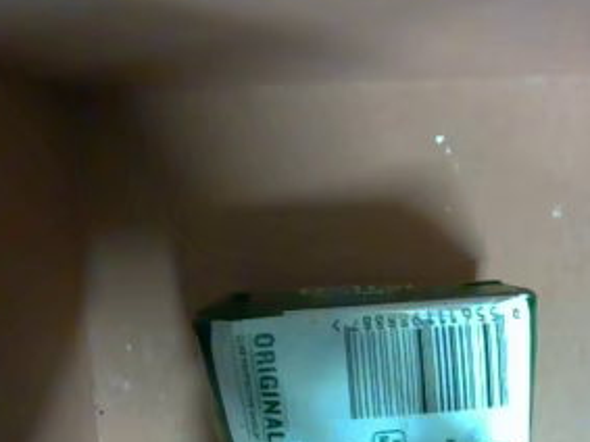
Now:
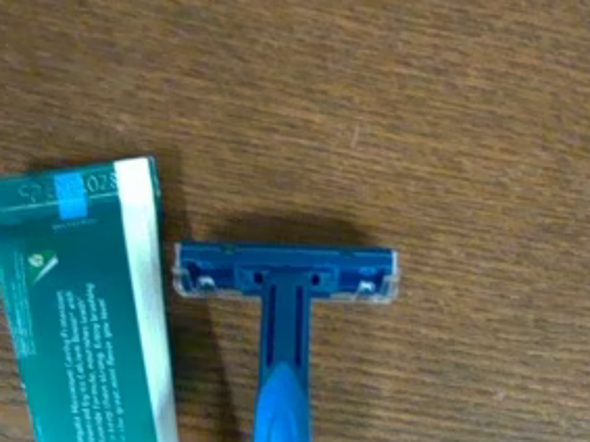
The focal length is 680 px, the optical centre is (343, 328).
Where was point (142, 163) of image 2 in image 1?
out of view
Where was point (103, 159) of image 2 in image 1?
out of view
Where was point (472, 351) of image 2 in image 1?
out of view
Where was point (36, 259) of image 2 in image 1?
out of view
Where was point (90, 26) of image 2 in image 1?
out of view
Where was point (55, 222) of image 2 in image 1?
out of view
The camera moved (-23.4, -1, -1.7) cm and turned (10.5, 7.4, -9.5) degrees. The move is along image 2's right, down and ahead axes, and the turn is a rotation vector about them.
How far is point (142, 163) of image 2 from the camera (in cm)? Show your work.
Same point in image 1: out of view, so can't triangulate
Depth ≈ 13.1 cm
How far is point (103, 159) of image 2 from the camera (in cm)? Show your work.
Same point in image 1: out of view, so can't triangulate
Depth ≈ 13.6 cm
